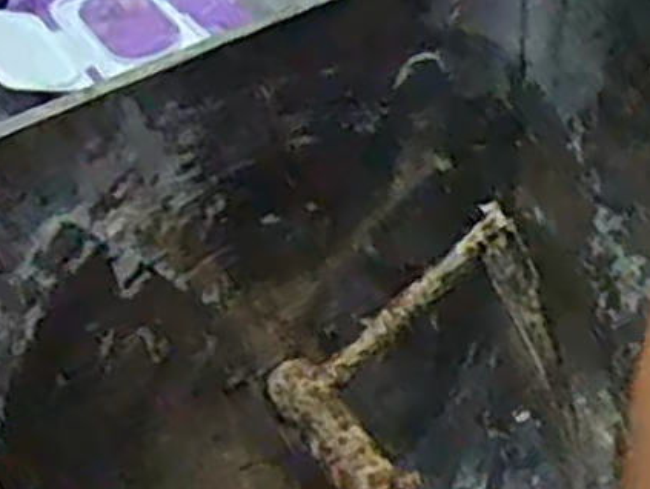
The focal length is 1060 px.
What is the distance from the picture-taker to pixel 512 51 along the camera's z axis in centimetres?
58.8

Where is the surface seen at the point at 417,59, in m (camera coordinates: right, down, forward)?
(0.048, -0.097, 0.558)

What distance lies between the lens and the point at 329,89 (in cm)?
53.9

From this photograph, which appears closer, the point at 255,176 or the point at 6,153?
the point at 6,153

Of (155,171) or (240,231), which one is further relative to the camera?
(240,231)

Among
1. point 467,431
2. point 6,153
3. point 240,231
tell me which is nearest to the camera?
point 6,153

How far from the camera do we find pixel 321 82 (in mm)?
533

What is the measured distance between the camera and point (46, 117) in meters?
0.46

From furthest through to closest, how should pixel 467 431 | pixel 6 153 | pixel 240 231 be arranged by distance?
pixel 467 431, pixel 240 231, pixel 6 153

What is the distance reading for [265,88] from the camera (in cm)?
51.4

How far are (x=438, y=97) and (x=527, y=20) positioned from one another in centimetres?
6.2

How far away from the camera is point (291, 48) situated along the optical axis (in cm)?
50.8

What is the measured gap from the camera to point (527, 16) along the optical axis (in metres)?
0.57

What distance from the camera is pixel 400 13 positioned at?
1.756 ft

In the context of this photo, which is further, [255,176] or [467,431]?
[467,431]

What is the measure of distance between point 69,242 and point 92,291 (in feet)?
0.12

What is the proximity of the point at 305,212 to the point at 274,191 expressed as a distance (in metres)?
0.03

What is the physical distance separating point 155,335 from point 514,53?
24.9 cm

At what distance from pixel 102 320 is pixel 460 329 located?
29.9 cm

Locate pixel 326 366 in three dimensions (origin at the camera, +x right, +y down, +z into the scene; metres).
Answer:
(0.001, 0.073, 0.639)

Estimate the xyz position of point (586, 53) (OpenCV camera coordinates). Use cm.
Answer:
(13.3, -9.7, 54.2)

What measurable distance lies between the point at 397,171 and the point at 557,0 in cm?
12.6

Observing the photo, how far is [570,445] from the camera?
0.70 meters
